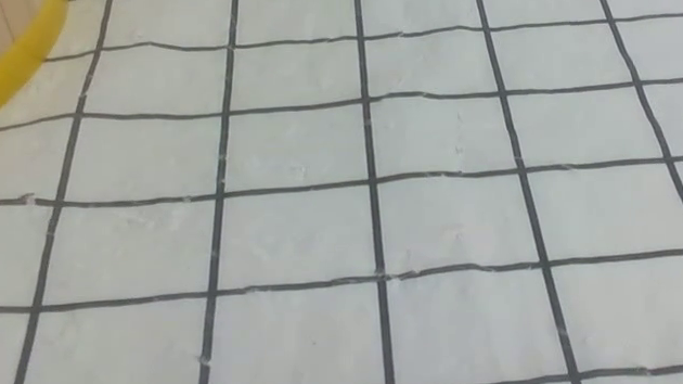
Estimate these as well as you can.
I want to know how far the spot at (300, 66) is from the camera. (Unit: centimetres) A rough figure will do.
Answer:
Roughly 36 centimetres
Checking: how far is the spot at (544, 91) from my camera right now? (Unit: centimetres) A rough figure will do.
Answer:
Roughly 33 centimetres
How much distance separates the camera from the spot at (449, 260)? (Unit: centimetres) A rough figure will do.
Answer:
Roughly 28 centimetres
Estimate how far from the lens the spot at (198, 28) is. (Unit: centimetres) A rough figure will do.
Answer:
Roughly 38 centimetres
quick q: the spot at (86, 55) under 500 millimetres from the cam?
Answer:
Yes
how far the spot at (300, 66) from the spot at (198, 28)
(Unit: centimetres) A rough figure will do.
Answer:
Roughly 5 centimetres
